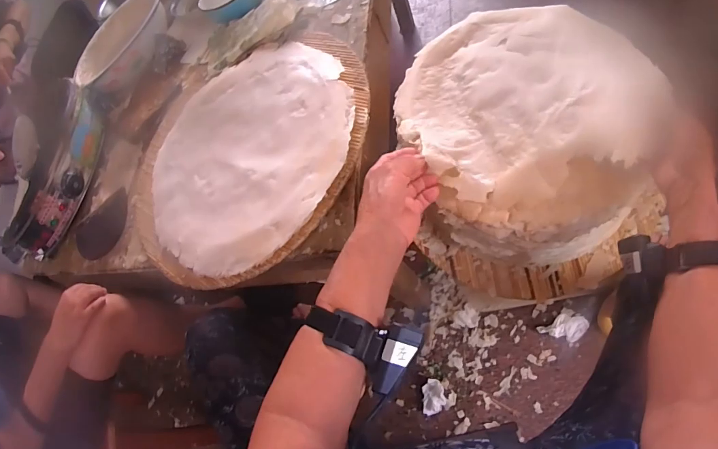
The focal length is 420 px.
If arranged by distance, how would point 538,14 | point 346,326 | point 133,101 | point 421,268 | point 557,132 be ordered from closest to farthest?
point 346,326 < point 557,132 < point 538,14 < point 133,101 < point 421,268

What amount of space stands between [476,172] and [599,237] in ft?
0.771

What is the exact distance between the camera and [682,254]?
0.948 ft

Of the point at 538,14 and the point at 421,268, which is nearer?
the point at 538,14

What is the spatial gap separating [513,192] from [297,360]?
297 mm

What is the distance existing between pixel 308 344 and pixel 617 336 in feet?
1.019

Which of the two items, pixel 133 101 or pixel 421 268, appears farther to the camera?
pixel 421 268

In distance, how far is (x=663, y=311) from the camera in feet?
0.940

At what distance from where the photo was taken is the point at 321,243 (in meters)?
0.486

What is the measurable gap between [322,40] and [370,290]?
1.351ft

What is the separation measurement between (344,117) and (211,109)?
23.3 cm

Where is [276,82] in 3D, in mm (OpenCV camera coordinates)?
(-125, -198, 569)

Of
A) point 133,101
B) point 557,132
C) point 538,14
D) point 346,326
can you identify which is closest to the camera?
point 346,326

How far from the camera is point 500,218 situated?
18.16 inches

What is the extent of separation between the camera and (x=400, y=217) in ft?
1.356

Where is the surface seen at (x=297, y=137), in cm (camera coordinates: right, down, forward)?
(-8.1, -10.8, 52.1)

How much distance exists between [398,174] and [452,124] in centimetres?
14.5

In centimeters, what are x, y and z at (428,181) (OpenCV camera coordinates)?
(8.2, -5.0, 48.4)

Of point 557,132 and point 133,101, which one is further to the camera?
point 133,101

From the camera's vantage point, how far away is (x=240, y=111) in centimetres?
57.1

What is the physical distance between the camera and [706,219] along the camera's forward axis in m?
0.278

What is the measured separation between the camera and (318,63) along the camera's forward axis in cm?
56.0

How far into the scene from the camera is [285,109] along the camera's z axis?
542 millimetres
